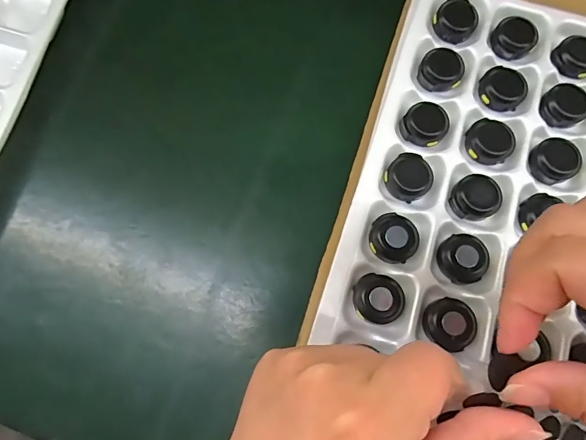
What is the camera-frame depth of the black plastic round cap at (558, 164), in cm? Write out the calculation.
Edge pixels: (527, 162), (582, 162)
Real size across the view ≈ 3.6 cm
Apparent size = 582 - 527 = 55 px
Focal length ≈ 400 px
Depth = focal length * real size / apparent size = 400 * 3.6 / 55 = 26.2 cm
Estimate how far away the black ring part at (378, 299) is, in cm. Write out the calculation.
Edge pixels: (352, 299), (405, 299)
Real size across the view ≈ 3.2 cm
Apparent size = 405 - 352 = 53 px
Depth = focal length * real size / apparent size = 400 * 3.2 / 53 = 24.2 cm
